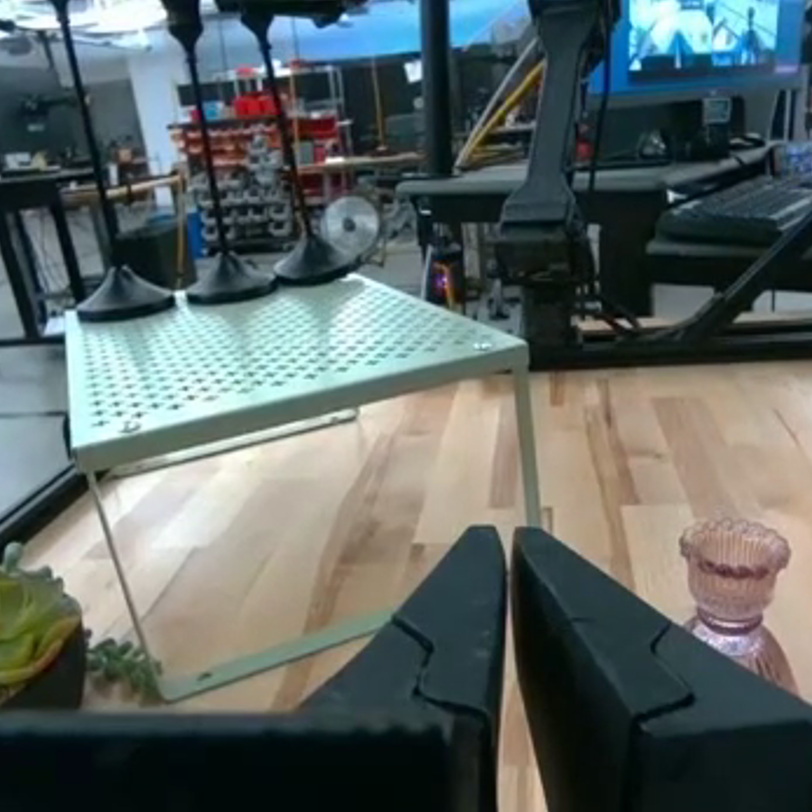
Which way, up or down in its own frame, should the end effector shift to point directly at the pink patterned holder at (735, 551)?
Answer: down
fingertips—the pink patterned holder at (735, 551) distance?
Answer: 20.3 centimetres
